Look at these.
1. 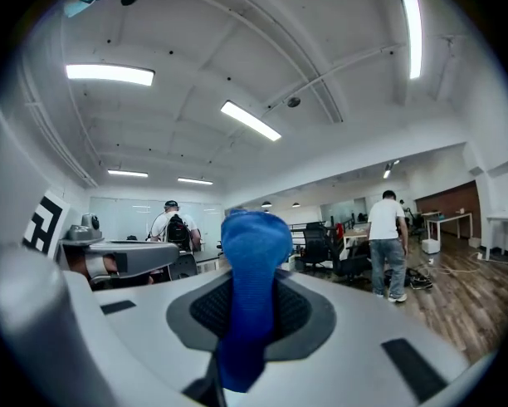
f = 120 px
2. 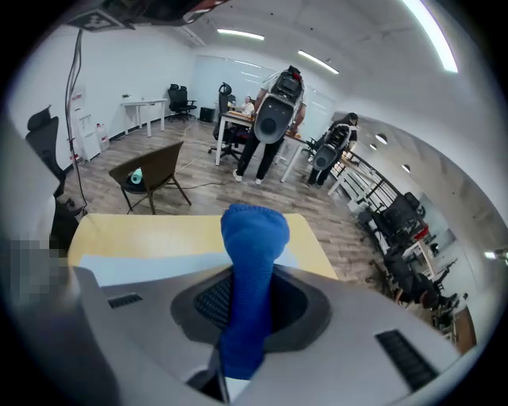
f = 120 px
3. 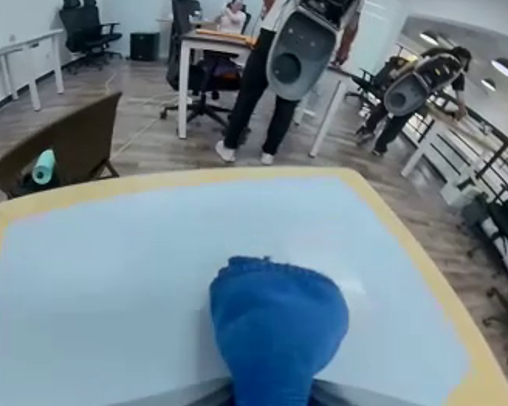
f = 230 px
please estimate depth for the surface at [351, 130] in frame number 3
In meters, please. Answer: 3.02
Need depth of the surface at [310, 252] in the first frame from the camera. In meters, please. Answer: 2.56
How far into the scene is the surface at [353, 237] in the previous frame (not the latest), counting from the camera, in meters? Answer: 1.62
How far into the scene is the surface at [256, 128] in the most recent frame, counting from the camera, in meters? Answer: 2.33
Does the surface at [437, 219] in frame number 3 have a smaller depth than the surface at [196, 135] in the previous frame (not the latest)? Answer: yes
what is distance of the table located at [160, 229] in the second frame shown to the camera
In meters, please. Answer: 0.20
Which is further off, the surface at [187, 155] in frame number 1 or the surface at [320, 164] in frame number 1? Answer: surface at [187, 155] in frame number 1
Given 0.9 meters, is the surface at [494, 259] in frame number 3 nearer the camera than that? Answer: no
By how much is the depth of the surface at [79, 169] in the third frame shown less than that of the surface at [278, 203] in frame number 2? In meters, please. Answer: 0.87
